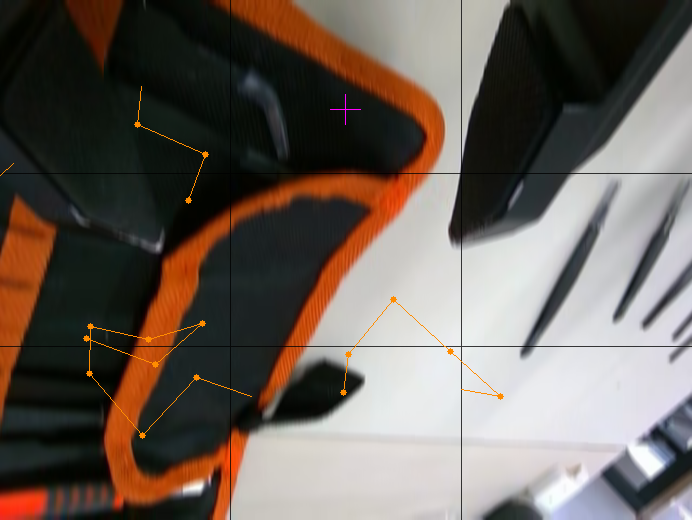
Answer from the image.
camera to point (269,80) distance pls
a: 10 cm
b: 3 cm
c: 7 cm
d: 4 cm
a
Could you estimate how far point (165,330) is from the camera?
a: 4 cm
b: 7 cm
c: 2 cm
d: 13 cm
d
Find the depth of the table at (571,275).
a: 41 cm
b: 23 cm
b
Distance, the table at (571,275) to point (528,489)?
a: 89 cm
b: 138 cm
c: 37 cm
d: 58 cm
c
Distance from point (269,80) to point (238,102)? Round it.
1 cm
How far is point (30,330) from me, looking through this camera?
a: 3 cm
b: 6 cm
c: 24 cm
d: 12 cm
d
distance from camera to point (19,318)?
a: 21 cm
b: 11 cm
b
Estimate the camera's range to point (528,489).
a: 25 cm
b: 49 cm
b
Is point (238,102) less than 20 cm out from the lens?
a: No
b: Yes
b
